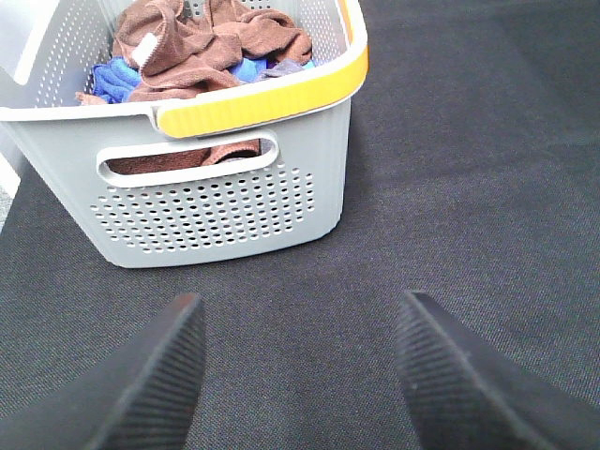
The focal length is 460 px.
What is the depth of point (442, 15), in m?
0.679
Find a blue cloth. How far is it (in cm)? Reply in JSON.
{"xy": [115, 79], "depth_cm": 48.1}
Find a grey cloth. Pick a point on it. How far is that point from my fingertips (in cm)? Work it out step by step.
Where the fingertips would meet: at (297, 326), depth ~ 12.1 cm
Grey cloth: at (288, 66), depth ~ 51.8 cm
Forward = object depth - fingertip depth = 51.8 - 12.1 = 39.7 cm
Right of the fingertips ~ -1.1 cm
Down from the fingertips ~ -18.6 cm
Straight-line distance = sqrt(forward**2 + right**2 + down**2) = sqrt(39.7**2 + (-1.1)**2 + (-18.6)**2) = 43.9 cm
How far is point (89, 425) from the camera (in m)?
0.064
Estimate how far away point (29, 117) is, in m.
0.274
